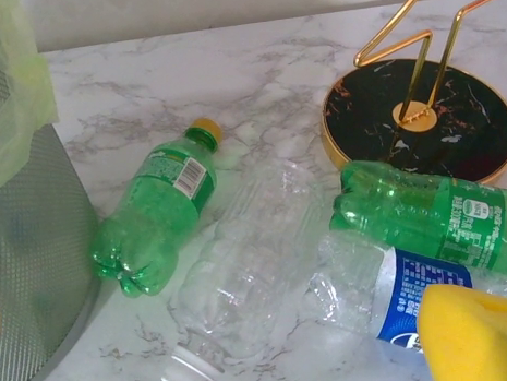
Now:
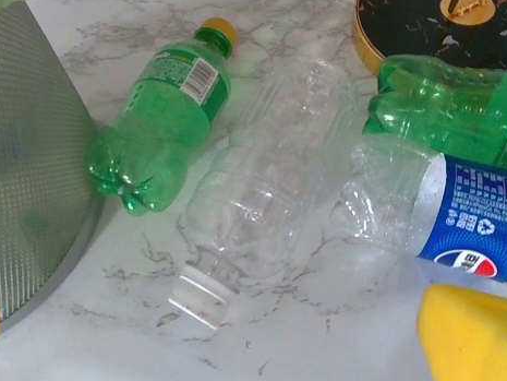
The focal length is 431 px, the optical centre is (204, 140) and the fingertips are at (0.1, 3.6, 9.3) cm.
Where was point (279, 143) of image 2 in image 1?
[258, 237]
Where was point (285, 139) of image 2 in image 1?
[263, 233]
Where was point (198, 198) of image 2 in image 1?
[189, 284]
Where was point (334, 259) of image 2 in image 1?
[307, 339]
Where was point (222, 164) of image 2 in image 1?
[210, 254]
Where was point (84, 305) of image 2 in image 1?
out of view
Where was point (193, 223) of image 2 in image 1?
[183, 307]
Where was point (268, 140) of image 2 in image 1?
[249, 234]
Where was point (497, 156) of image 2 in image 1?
[439, 250]
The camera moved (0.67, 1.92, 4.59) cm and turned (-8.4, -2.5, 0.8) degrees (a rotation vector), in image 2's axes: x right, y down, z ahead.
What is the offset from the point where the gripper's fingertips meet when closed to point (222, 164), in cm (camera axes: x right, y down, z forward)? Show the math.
In image 1: (210, 254)
Lens distortion: small
Corrected for the turn = (210, 254) rotated by (8.4, 2.5, -0.8) degrees = (230, 188)
Shift in y = 188 - 164 = 24 px
Pixels from centre = 188 - 140 = 48 px
Depth = (focal length * move down - pixels from centre * move ahead) / shift = (431 * 1.92 - 48 * 4.59) / 24 = (827.52 - 220.32) / 24 = 607.2 / 24 = 25.3 cm
Right of the camera = (x - centre x) * depth / focal length = (222 - 204) * 25.3 / 431 = 1.1 cm
Down from the camera = (y - centre y) * depth / focal length = (164 - 140) * 25.3 / 431 = 1.4 cm
Offset = (right, down, depth) - fingertips = (1.1, 1.4, 25.3) - (0.1, 3.6, 9.3) = (1.0, -2.2, 16.0) cm
Would closing now pinch that exact spot? no
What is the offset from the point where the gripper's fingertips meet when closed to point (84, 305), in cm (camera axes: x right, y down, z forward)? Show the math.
In image 1: out of view, so can't triangulate
Depth ~ 26.7 cm
Right of the camera = (x - centre x) * depth / focal length = (84 - 204) * 26.7 / 431 = -7.4 cm
Down from the camera = (y - centre y) * depth / focal length = (305 - 140) * 26.7 / 431 = 10.2 cm
Offset = (right, down, depth) - fingertips = (-7.4, 10.2, 26.7) - (0.1, 3.6, 9.3) = (-7.5, 6.6, 17.4) cm
Would closing now pinch that exact spot? no
